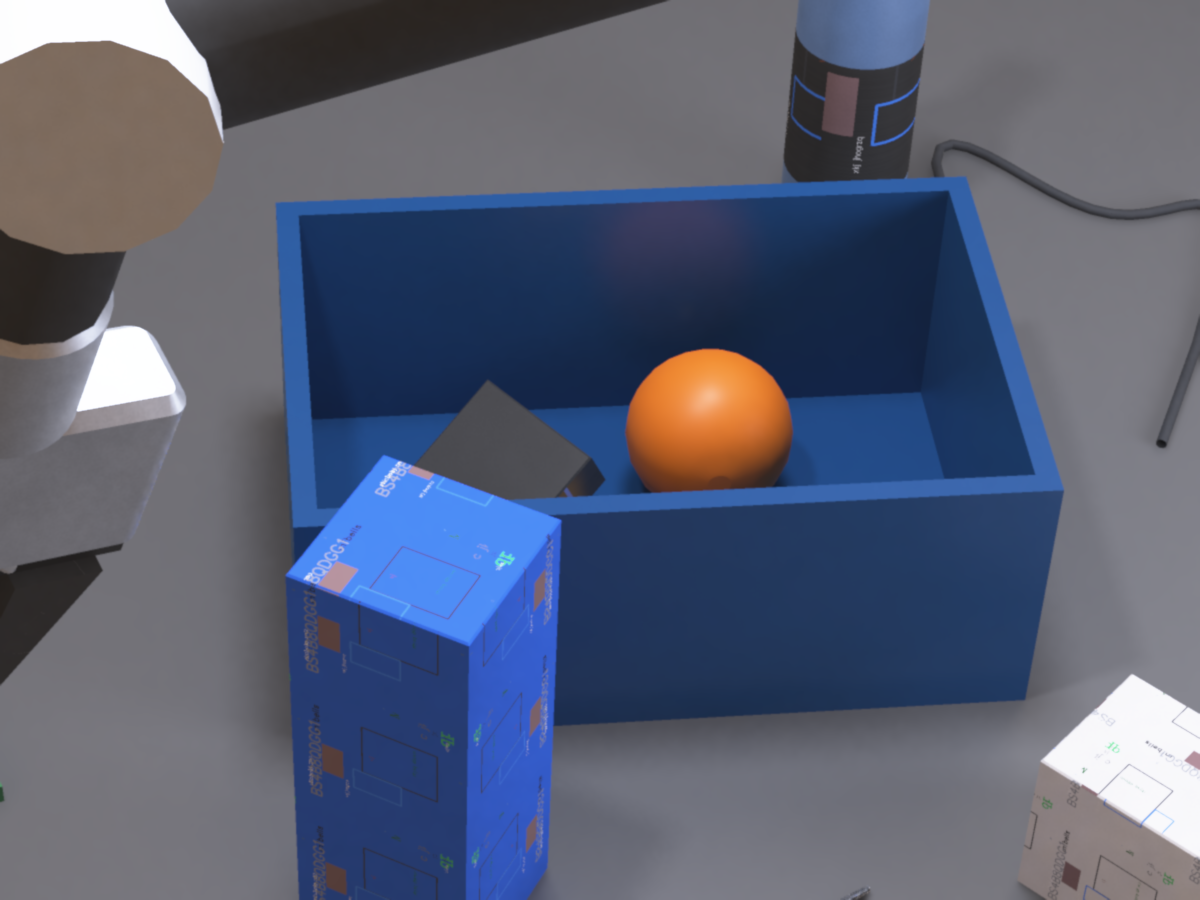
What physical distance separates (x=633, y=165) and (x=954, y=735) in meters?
0.399

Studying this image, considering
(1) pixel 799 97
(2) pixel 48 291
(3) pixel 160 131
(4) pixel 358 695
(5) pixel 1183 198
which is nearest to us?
(3) pixel 160 131

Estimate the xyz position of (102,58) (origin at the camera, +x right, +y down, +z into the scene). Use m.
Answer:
(-0.104, -0.082, 0.669)

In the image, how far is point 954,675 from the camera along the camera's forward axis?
1313 mm

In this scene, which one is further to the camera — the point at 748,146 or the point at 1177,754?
the point at 748,146

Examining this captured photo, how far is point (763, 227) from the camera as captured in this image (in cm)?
138.7

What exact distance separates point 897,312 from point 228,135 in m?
0.370

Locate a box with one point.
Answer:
(423,693)

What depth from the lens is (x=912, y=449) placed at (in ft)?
4.707

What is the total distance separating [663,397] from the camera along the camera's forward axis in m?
1.359

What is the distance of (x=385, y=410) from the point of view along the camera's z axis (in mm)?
1436

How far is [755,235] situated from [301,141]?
0.301 m

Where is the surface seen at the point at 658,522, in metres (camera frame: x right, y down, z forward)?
(0.023, 0.028, 1.234)

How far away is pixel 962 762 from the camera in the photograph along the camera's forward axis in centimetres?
130.1

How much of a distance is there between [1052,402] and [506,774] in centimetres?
41.3

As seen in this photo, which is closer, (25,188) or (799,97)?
(25,188)

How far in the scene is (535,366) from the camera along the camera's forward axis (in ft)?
4.683

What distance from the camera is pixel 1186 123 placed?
1.629m
